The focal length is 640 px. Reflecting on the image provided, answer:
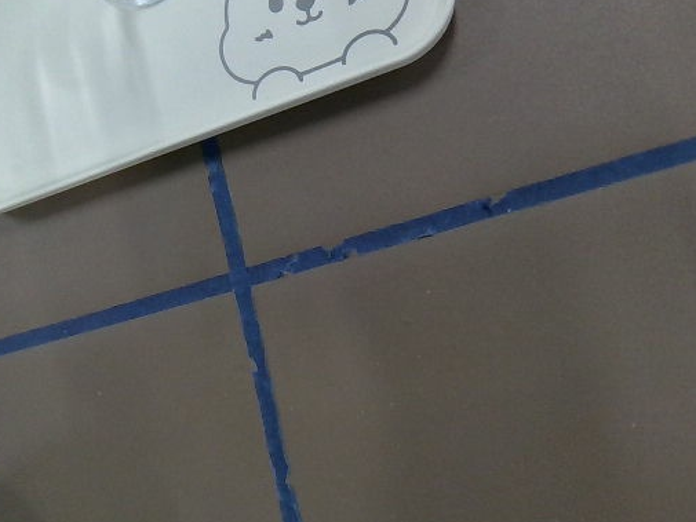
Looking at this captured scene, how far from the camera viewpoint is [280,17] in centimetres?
32.7

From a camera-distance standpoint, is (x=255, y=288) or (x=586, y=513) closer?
(x=586, y=513)

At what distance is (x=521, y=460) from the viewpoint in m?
0.284

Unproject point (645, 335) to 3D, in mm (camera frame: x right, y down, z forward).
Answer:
(126, 32, 271)

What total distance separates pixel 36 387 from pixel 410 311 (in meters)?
0.226

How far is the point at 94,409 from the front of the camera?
1.160 ft

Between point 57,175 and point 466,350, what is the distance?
250mm

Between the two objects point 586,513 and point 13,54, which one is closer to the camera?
point 586,513

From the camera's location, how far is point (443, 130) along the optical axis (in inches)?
11.85

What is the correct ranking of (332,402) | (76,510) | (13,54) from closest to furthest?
1. (332,402)
2. (76,510)
3. (13,54)

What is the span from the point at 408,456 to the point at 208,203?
0.539 ft

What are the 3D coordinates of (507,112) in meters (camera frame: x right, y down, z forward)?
(0.073, -0.068, 0.292)

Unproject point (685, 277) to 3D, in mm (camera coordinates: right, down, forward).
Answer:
(141, 7, 268)

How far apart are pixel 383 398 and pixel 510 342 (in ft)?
0.214

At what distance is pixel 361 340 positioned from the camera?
1.013ft

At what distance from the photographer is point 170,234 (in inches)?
13.54

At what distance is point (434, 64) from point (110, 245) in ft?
0.657

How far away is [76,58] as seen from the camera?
36.5 cm

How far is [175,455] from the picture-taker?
0.337 meters

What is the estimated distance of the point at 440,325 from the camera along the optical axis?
0.976 ft

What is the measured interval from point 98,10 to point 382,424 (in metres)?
0.279

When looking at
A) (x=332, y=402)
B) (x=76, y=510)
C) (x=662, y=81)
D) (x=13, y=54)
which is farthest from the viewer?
(x=13, y=54)
